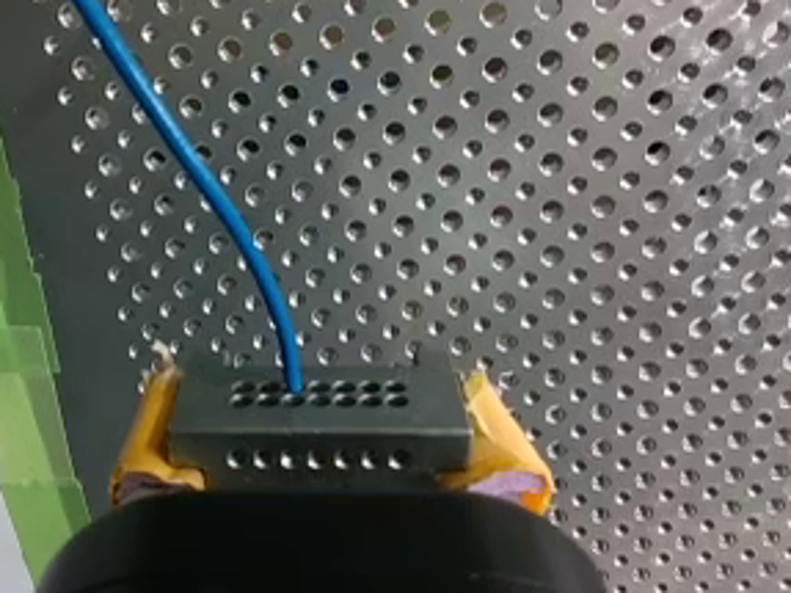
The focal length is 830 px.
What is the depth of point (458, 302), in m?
0.366
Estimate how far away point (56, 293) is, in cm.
38.0
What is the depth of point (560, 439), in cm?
39.0
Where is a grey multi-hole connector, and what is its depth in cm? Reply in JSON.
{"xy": [373, 431], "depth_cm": 11.0}
